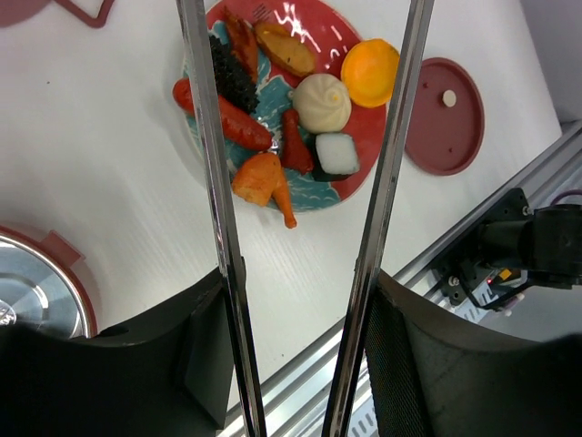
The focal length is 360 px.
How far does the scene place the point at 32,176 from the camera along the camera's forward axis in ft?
0.88

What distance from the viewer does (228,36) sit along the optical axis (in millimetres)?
316

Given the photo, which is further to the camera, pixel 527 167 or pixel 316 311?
pixel 527 167

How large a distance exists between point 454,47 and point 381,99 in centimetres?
19.1

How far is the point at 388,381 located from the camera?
0.312 ft

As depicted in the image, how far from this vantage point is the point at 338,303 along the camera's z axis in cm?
38.7

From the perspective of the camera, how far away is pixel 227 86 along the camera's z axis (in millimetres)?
304

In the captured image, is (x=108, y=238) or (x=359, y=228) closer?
(x=108, y=238)

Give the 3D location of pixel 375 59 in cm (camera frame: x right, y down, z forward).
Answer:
(7.9, -15.8, 35.0)

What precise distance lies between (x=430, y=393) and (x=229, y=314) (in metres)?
0.07

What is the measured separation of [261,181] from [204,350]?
8.82 inches

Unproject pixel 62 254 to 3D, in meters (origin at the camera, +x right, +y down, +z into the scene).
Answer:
(-0.132, 0.020, 0.199)

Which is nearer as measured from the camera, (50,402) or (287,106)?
(50,402)

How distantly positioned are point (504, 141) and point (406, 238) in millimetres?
229

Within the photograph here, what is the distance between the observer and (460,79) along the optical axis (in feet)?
1.50

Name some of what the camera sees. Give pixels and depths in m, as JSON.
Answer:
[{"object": "orange ball", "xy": [370, 73], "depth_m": 0.352}, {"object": "carrot", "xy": [264, 177], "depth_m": 0.306}, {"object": "food", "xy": [293, 146], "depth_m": 0.334}]

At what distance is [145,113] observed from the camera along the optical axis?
0.30 metres

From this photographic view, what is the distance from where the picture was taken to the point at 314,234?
1.225 feet
